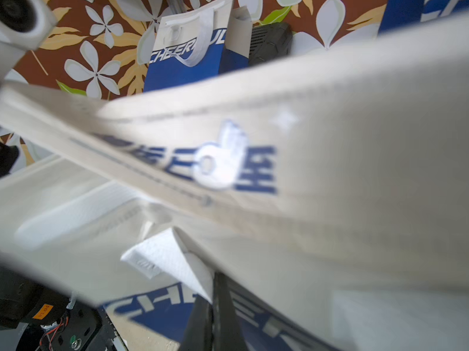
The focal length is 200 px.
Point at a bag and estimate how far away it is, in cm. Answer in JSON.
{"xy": [185, 61], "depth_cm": 36.8}
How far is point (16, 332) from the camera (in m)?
0.303
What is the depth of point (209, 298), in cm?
7.7
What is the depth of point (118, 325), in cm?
30.3
